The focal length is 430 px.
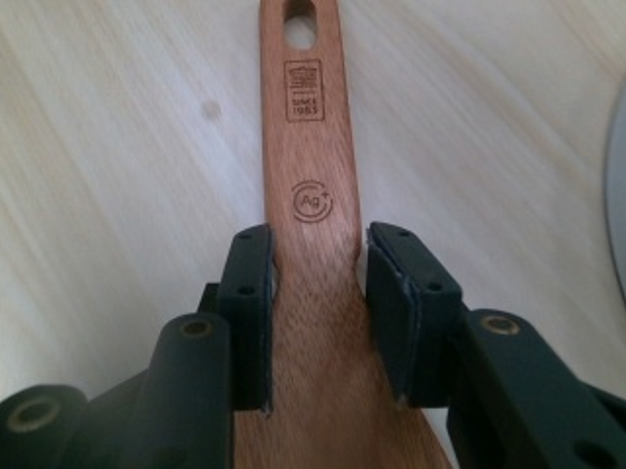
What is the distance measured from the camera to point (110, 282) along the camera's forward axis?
0.11m

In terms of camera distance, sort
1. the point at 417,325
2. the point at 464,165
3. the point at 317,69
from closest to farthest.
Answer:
1. the point at 417,325
2. the point at 317,69
3. the point at 464,165

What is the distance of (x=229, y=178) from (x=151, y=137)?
2.8 centimetres

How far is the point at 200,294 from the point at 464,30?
0.12m

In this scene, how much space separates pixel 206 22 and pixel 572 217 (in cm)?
12.5

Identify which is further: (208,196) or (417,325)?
(208,196)

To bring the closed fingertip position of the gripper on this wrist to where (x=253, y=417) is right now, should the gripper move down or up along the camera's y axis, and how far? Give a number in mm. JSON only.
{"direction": "down", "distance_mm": 30}

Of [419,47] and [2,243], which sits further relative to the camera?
[419,47]

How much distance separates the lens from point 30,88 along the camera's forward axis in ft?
0.42

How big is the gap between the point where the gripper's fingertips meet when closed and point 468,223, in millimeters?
43

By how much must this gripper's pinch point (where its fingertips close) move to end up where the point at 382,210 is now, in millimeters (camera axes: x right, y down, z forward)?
(18, -13, 7)

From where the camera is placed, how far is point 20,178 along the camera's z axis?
0.389ft

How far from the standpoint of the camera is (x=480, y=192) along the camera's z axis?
0.400 feet

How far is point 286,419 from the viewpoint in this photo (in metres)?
0.08

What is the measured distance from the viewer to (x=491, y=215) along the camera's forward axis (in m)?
0.12

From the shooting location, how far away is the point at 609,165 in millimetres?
123

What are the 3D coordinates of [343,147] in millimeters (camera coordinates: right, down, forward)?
(7, -20, 98)

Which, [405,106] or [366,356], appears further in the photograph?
[405,106]

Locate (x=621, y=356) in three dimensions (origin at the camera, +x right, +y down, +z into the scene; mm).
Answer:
(76, 30, 110)

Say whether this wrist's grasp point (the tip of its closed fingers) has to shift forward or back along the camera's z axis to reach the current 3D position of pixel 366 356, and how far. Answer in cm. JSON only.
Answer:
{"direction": "back", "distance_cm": 2.7}

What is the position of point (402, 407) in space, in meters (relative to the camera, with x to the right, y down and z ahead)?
(0.017, 0.033, 0.083)

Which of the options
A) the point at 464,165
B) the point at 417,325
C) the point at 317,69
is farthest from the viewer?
the point at 464,165

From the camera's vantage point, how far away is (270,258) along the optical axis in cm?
8.5

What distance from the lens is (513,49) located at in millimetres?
136

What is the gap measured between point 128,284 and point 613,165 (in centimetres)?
13.6

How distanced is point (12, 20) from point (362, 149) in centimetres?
12.5

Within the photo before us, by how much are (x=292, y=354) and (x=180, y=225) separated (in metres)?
0.05
